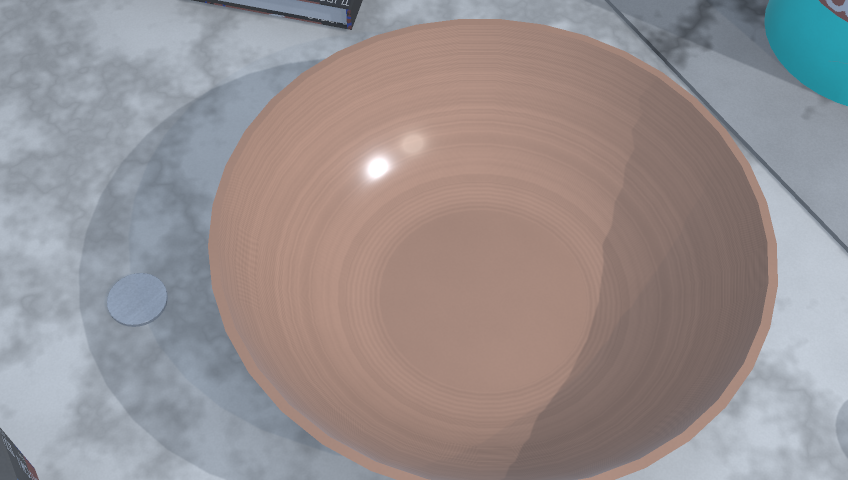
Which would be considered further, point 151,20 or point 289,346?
point 151,20

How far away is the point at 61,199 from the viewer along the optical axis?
399 millimetres

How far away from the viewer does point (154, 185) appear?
1.324ft

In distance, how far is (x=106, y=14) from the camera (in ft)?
1.484

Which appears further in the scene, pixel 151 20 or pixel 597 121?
pixel 151 20

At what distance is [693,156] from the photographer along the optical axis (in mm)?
368

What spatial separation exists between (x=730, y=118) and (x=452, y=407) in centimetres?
17.4

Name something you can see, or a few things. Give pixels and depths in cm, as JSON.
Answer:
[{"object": "coin", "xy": [137, 299], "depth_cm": 37.4}]

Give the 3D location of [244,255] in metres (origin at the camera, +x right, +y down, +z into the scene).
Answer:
(-0.060, 0.005, 0.344)

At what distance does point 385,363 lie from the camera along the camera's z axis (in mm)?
358

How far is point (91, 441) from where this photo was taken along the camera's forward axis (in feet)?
1.136

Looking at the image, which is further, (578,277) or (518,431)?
(578,277)

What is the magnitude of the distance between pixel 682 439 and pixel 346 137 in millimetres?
166

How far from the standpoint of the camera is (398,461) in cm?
31.2

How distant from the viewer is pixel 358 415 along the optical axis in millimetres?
333

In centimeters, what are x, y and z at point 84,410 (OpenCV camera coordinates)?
(-11.6, 5.8, 35.2)

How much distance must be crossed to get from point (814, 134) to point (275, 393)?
0.820 ft
